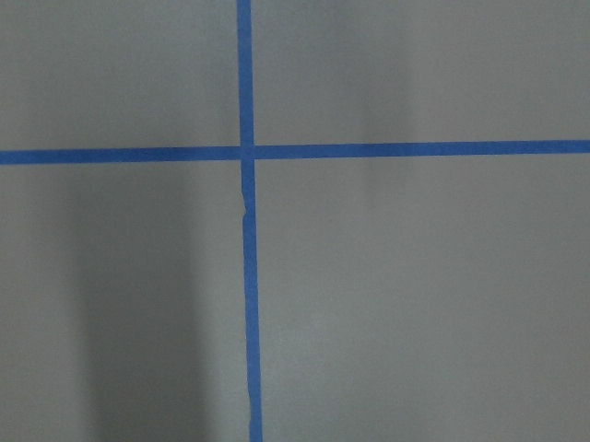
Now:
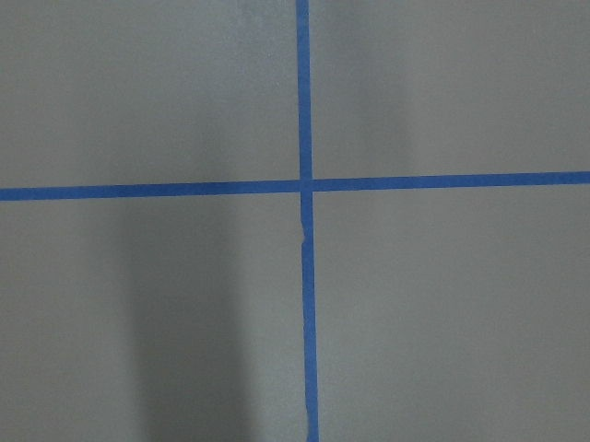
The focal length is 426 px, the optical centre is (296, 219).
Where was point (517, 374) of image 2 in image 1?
[472, 355]
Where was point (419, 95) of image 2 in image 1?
[374, 52]
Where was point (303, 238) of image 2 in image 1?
[245, 210]
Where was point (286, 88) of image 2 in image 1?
[224, 41]
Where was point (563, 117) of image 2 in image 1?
[530, 80]
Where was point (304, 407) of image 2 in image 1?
[246, 392]
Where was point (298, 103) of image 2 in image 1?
[238, 59]
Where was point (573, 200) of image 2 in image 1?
[537, 171]
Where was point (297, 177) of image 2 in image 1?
[237, 142]
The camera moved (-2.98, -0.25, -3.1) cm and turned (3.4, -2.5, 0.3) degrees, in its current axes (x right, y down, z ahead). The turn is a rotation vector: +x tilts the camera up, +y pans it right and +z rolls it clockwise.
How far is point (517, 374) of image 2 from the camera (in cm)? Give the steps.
In image 1: (472, 355)
Lens distortion: small
Corrected for the turn = (472, 355) rotated by (-3.4, 2.5, -0.3) degrees = (499, 385)
Disparity in x = 499 − 517 = -18 px
Pixels from centre = 499 − 296 = 203 px
Depth = (focal length × move right − pixels from centre × move ahead) ÷ disparity = (426 × (-2.98) − 203 × (-3.1)) ÷ (-18) = (-1269.48 − (-629.3)) ÷ (-18) = -640.18 ÷ (-18) = 35.6 cm
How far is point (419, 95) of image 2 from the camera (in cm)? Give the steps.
In image 1: (374, 52)
Lens distortion: small
Corrected for the turn = (374, 52) rotated by (-3.4, 2.5, -0.3) degrees = (391, 79)
Disparity in x = 391 − 419 = -28 px
Pixels from centre = 391 − 296 = 95 px
Depth = (focal length × move right − pixels from centre × move ahead) ÷ disparity = (426 × (-2.98) − 95 × (-3.1)) ÷ (-28) = (-1269.48 − (-294.5)) ÷ (-28) = -974.98 ÷ (-28) = 34.8 cm
